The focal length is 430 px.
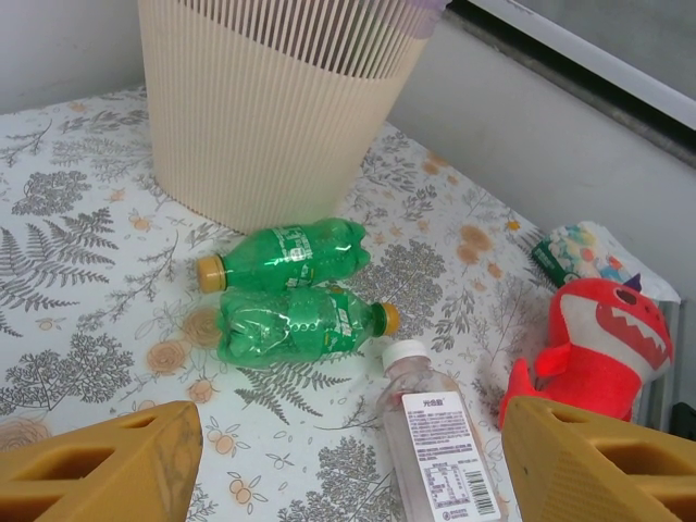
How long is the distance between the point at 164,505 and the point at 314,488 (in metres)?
0.256

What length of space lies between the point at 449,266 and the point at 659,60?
400 mm

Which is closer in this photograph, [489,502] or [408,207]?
[489,502]

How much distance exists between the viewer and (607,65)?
586 mm

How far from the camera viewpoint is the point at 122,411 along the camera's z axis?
0.298 m

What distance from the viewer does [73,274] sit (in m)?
0.354

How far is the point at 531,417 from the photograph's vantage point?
81 mm

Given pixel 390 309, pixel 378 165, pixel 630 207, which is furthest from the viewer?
pixel 630 207

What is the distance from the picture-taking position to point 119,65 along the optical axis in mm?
571

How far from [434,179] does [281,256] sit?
345 millimetres

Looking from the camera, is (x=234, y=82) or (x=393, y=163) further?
(x=393, y=163)

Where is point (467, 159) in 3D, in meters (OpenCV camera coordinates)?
(0.230, -0.190, 0.796)

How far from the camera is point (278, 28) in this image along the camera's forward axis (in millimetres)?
277

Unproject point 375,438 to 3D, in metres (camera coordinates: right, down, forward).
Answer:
(0.026, 0.143, 0.343)

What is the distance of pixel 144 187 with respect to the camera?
44.1 centimetres

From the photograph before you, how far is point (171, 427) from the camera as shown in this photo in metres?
0.080

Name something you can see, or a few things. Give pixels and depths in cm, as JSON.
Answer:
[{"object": "red plush shark", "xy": [598, 337], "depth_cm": 39.9}, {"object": "small packet", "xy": [576, 250], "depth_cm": 53.1}, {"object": "white cap", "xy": [406, 351], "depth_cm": 35.9}]

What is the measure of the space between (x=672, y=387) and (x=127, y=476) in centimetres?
61.8
